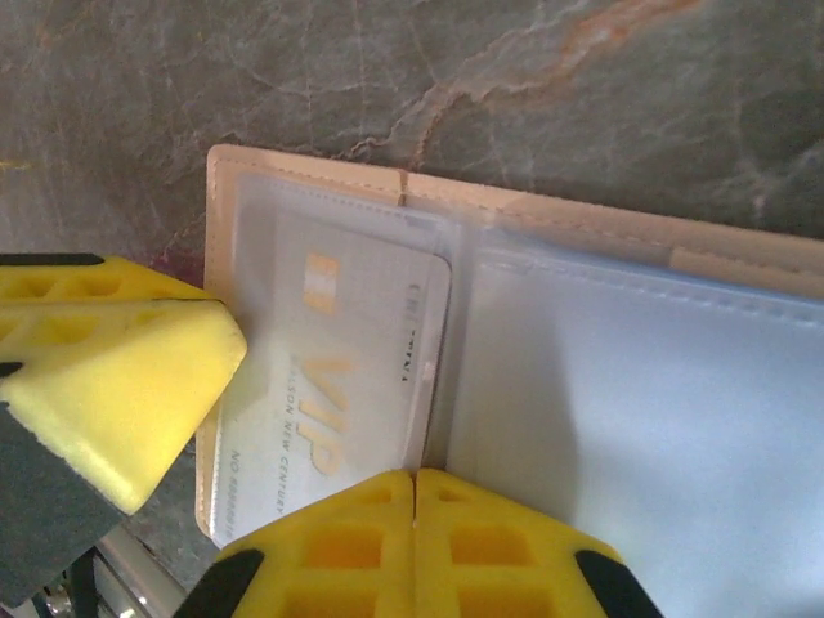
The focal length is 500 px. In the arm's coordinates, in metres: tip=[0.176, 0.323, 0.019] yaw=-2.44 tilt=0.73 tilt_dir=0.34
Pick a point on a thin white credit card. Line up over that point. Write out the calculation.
Thin white credit card: at (327, 402)
Where the gripper would land: (419, 494)
Error right in the image ≈ -0.022 m
Error up in the image ≈ 0.013 m
Image right, in the arm's axes = (cos(yaw), sin(yaw)) = (cos(-2.44), sin(-2.44)) = (-0.764, -0.645)
Image up, in the arm's axes = (-sin(yaw), cos(yaw)) = (0.645, -0.764)
Move = error right × image right + error up × image up = -0.022 × (-0.764, -0.645) + 0.013 × (0.645, -0.764) = (0.025, 0.004) m
Target = tip + move = (0.176, 0.323) + (0.025, 0.004) = (0.201, 0.327) m
Length of the move = √(0.025² + 0.004²) = 0.025 m
Lined up to begin with (within 0.02 m)? 0.025 ≥ 0.02, so no
